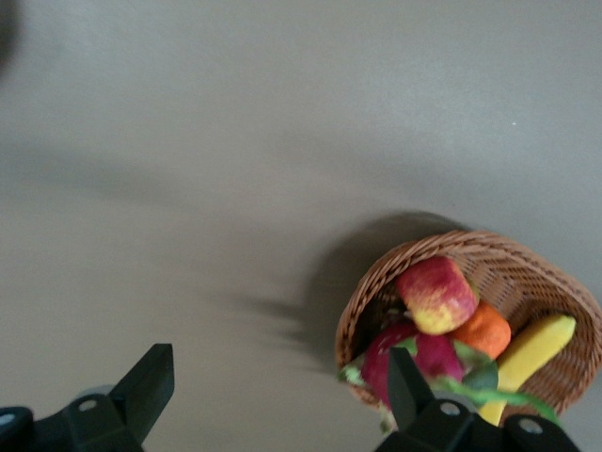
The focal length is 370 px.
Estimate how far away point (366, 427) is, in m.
0.511
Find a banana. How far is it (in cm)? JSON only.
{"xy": [546, 336], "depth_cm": 41.6}
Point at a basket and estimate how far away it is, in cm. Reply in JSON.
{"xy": [528, 289], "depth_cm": 43.2}
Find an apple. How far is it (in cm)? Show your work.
Position in the image: (439, 298)
Edge pixels: (419, 262), (456, 328)
Apparent size = sqrt((456 - 419)^2 + (328 - 262)^2) = 76 px
Actual size ≈ 6.7 cm
Distance = focal length * actual size / apparent size = 370 * 6.7 / 76 = 32.6 cm
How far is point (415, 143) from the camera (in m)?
0.369
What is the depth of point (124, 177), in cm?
34.5
